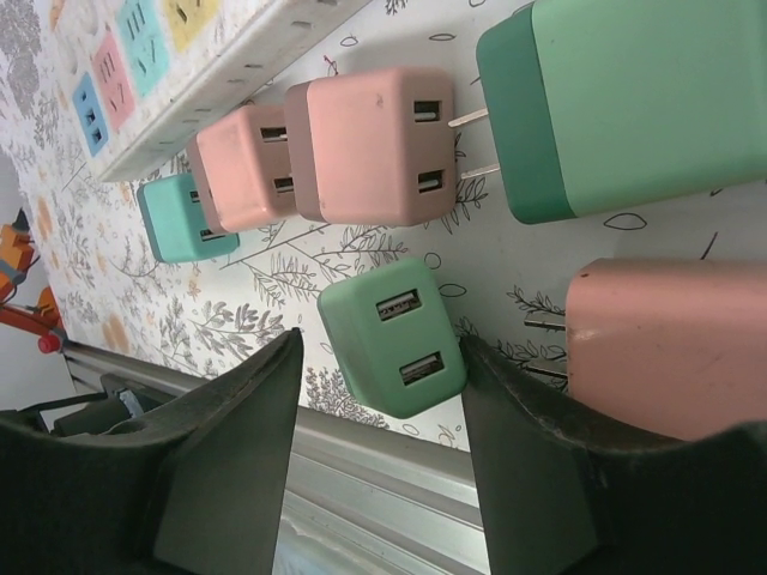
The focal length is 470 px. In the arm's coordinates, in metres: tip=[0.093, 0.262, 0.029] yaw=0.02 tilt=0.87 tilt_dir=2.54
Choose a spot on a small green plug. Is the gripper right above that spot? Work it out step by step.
Small green plug: at (390, 337)
Going straight down, the gripper lands at: (380, 346)
Error right in the picture ≈ 0.016 m
Error up in the picture ≈ 0.015 m
Picture right, in the arm's axes = (cos(yaw), sin(yaw)) = (cos(0.02), sin(0.02)) = (1.000, 0.020)
Picture up, in the arm's axes = (-sin(yaw), cos(yaw)) = (-0.020, 1.000)
Move = error right · picture right + error up · picture up = 0.016 · (1.000, 0.020) + 0.015 · (-0.020, 1.000) = (0.016, 0.015) m
Target = tip + move = (0.093, 0.262) + (0.016, 0.015) = (0.109, 0.277) m
Distance to move = √(0.016² + 0.015²) = 0.022 m
Lined up (within 0.02 m)? 0.022 ≥ 0.02, so no
